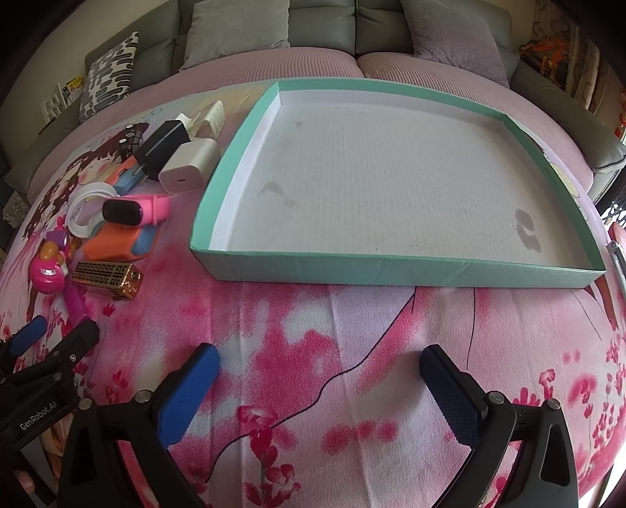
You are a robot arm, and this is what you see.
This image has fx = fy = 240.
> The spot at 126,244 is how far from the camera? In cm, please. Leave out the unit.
12.2
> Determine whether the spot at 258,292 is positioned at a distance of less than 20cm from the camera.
yes
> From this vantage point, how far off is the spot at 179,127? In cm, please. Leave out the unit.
16.7
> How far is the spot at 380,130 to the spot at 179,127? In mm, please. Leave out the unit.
188
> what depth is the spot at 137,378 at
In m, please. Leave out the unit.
0.095
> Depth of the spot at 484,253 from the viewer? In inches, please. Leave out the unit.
4.9
